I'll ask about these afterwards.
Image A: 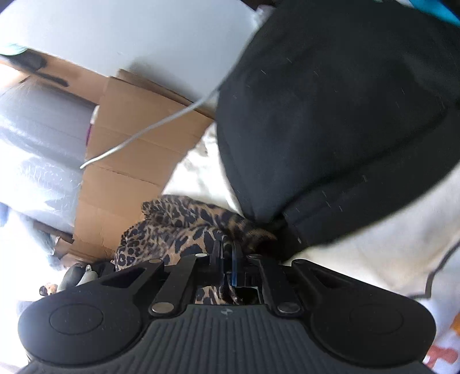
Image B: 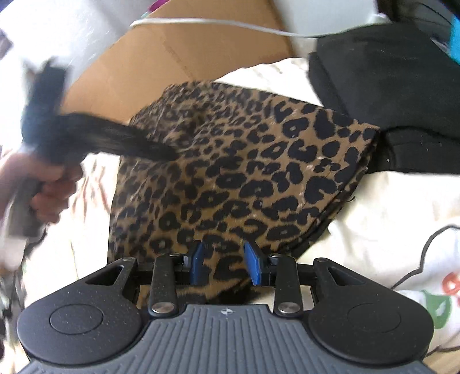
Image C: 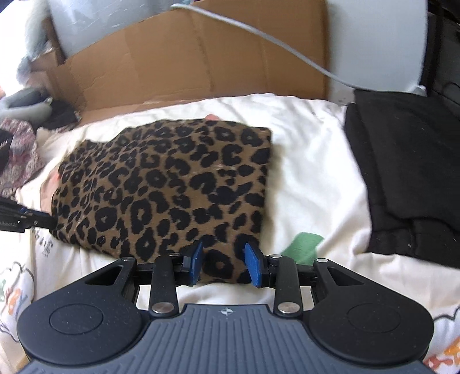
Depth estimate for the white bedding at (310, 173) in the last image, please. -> 22.5 centimeters
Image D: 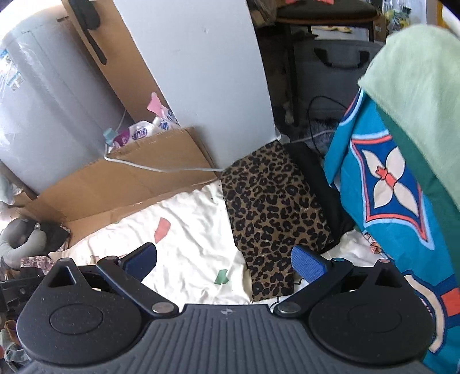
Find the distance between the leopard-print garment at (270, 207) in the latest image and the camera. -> 45.9 centimeters
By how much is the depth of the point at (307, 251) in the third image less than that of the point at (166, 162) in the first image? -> 27.9 centimeters
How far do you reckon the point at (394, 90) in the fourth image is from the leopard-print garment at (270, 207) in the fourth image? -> 33.9 centimeters
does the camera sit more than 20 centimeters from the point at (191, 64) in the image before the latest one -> yes
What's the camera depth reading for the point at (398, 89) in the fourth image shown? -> 18.4 centimeters
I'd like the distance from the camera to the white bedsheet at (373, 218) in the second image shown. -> 14.1 centimeters
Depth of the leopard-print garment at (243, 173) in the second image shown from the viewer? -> 22.0 centimeters
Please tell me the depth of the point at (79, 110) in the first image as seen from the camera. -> 58.0 centimeters
